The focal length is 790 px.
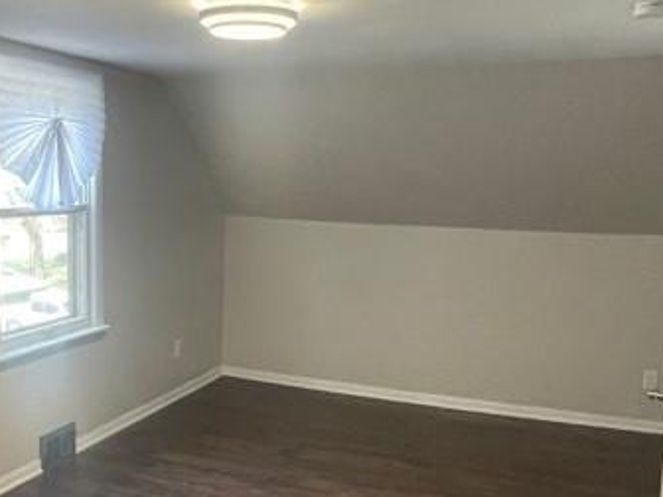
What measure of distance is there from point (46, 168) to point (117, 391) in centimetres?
145

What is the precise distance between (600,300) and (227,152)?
7.92 feet

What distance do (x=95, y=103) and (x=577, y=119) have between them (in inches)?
93.8

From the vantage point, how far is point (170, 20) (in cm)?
284

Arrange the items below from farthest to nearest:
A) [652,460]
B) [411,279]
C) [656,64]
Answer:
[411,279], [652,460], [656,64]

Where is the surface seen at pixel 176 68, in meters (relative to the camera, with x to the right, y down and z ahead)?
(-0.81, -0.94, 4.10)

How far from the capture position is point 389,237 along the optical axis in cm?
532

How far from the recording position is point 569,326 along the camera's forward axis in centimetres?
506

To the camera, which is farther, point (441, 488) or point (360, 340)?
point (360, 340)

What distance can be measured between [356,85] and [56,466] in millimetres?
2452

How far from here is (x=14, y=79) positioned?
3.32 metres

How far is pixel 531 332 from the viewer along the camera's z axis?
5.12m

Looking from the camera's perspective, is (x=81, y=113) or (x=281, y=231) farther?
(x=281, y=231)

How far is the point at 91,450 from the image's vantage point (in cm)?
404

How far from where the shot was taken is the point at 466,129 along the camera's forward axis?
14.2 feet

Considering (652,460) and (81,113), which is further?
(652,460)

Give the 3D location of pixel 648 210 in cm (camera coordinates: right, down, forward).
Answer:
(171, -20, 467)

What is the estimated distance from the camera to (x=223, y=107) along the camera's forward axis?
4.56 metres

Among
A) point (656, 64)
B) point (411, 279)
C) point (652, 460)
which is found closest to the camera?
point (656, 64)

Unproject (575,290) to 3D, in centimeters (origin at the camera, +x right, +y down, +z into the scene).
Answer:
(144, 26, 504)

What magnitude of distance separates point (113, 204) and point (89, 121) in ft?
1.83

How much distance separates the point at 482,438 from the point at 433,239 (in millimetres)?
1298

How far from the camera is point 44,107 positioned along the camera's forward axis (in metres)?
3.49
